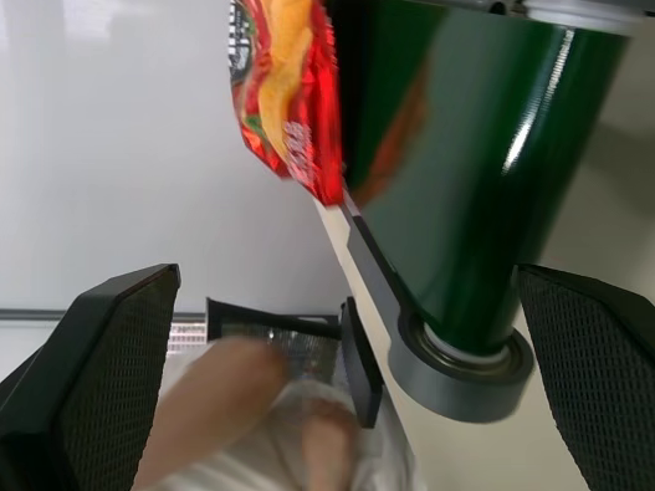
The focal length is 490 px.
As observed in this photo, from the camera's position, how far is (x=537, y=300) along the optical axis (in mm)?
98

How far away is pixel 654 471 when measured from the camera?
0.215 ft

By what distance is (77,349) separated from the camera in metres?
0.065

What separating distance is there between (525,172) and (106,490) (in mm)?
97

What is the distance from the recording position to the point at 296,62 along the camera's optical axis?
8.00 inches

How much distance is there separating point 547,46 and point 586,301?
0.048 m

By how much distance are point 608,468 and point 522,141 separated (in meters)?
0.062

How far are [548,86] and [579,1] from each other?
0.60 inches

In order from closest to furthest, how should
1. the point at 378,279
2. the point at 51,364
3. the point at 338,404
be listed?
the point at 51,364, the point at 378,279, the point at 338,404

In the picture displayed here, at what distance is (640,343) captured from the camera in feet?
0.227

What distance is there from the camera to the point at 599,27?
0.089m

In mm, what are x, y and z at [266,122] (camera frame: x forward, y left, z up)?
(244, 31, 62)

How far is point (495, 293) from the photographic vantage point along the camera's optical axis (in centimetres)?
12.6

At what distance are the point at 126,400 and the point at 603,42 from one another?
0.103 m

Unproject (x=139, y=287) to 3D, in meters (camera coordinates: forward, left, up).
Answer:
(0.084, 0.033, -0.007)

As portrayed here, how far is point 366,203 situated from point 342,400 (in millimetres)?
685

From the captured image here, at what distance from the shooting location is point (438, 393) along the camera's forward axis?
0.459ft

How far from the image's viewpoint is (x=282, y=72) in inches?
8.46

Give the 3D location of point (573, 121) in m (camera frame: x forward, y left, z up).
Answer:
(0.100, -0.049, 0.025)

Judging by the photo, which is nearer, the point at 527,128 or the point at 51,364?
the point at 51,364

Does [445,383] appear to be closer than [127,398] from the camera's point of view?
No

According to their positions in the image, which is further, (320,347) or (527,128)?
(320,347)

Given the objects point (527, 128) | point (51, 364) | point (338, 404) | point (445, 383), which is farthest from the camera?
point (338, 404)
